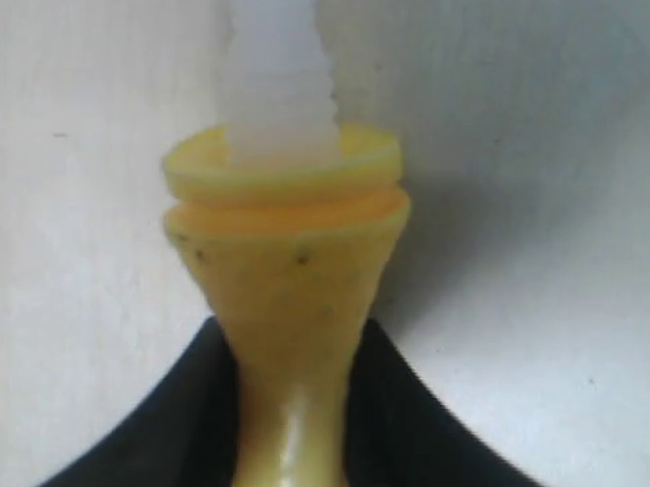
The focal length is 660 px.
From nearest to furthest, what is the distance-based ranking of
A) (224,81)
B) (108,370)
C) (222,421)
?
(222,421)
(224,81)
(108,370)

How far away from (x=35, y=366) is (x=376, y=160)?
9.4 centimetres

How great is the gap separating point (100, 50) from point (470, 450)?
0.094m

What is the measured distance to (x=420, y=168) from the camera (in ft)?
0.374

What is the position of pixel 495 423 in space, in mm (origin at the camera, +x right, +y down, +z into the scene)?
(31, 32, 126)

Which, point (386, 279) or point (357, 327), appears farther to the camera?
point (386, 279)

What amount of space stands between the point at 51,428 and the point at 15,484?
22 mm

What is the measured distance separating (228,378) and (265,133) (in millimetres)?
43

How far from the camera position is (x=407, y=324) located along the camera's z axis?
0.405ft

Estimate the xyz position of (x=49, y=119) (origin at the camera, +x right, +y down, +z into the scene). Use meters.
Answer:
(-0.055, -0.025, 0.129)

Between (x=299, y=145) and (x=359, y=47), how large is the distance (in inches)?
0.77

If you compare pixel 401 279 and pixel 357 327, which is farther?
pixel 401 279

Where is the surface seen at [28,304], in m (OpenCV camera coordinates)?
(-0.065, 0.013, 0.144)

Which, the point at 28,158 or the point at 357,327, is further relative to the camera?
the point at 28,158

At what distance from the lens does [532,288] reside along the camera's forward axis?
116mm

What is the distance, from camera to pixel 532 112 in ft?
0.352

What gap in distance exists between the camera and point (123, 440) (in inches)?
3.07

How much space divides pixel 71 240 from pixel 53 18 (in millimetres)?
45

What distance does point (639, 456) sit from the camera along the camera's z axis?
0.121 metres

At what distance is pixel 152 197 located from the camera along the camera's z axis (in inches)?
5.06

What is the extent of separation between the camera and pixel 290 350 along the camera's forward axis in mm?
95

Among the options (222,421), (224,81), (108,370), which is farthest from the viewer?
(108,370)

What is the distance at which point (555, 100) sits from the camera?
4.17 inches
